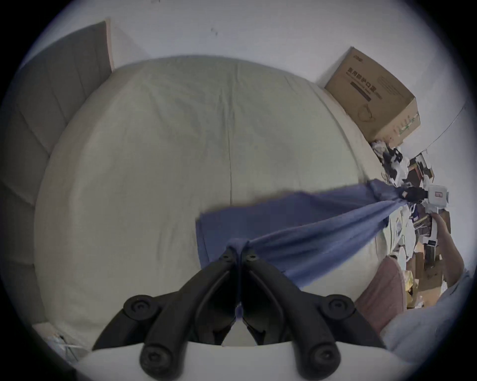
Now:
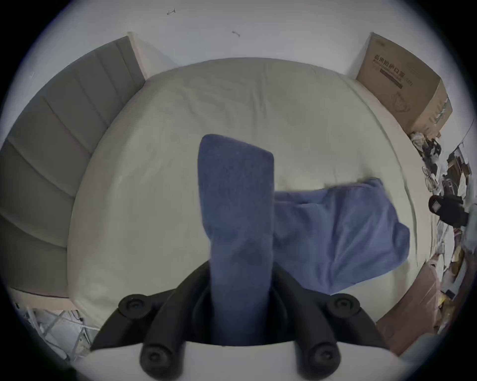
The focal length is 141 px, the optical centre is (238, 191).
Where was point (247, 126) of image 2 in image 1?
[214, 131]
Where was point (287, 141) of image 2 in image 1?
[254, 149]
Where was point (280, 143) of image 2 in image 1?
[247, 151]
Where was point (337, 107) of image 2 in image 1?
[304, 114]
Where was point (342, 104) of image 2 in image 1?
[308, 112]
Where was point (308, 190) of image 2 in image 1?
[274, 198]
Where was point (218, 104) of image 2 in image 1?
[186, 106]
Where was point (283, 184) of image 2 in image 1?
[251, 193]
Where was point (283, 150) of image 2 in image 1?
[250, 158]
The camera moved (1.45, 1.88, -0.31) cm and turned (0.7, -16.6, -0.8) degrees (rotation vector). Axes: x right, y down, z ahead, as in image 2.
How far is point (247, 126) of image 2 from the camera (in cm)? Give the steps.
Match in image 1: (214, 131)
Lens distortion: too large to triangulate
Depth: about 28.5 cm
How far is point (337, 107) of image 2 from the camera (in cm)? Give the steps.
Match in image 1: (304, 114)
Lens distortion: too large to triangulate
Depth: about 34.0 cm
